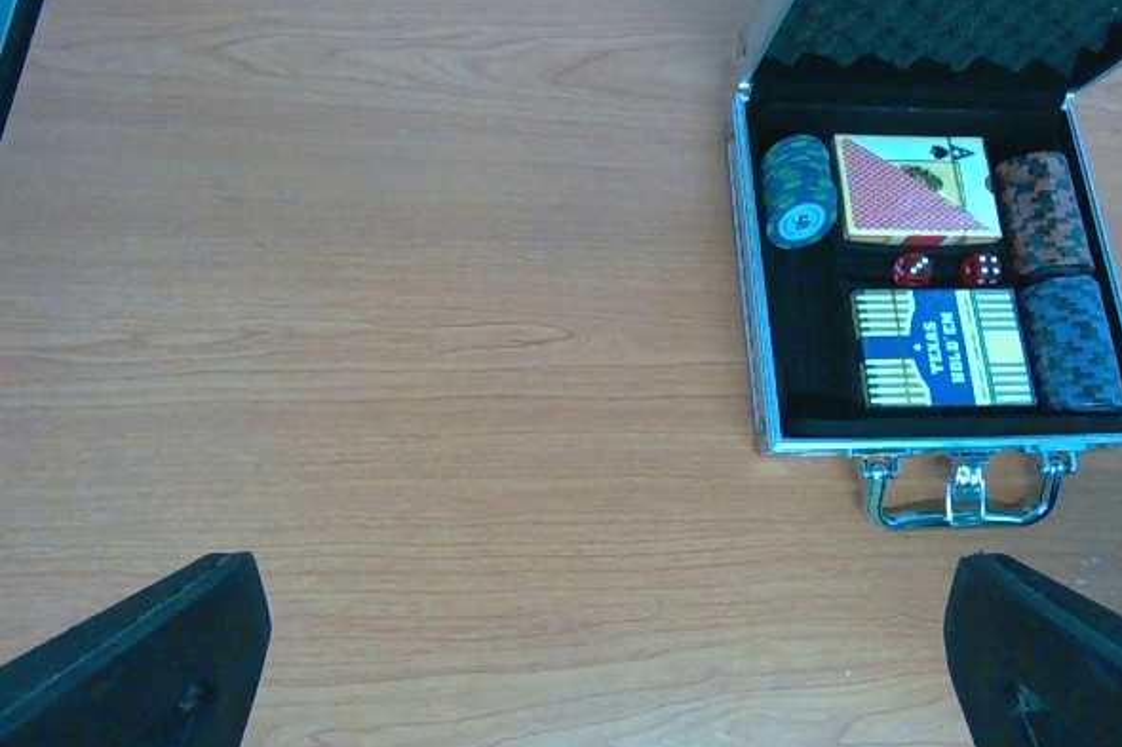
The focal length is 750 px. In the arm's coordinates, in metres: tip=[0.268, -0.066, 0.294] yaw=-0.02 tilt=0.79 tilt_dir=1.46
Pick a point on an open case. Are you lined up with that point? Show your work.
Open case: at (750, 299)
Spot straight below the gripper: (551, 600)
Error right in the picture ~ 0.103 m
Error up in the picture ~ 0.153 m
Picture right, in the arm's axes = (cos(yaw), sin(yaw)) = (cos(-0.02), sin(-0.02)) = (1.000, -0.020)
Picture up, in the arm's axes = (-sin(yaw), cos(yaw)) = (0.020, 1.000)
Move = error right * picture right + error up * picture up = 0.103 * (1.000, -0.020) + 0.153 * (0.020, 1.000) = (0.106, 0.151) m
Goal = tip + move = (0.268, -0.066) + (0.106, 0.151) = (0.374, 0.085) m
Distance to move = sqrt(0.106**2 + 0.151**2) = 0.184 m
Lined up (within 0.02 m)? 0.184 >= 0.02, so no
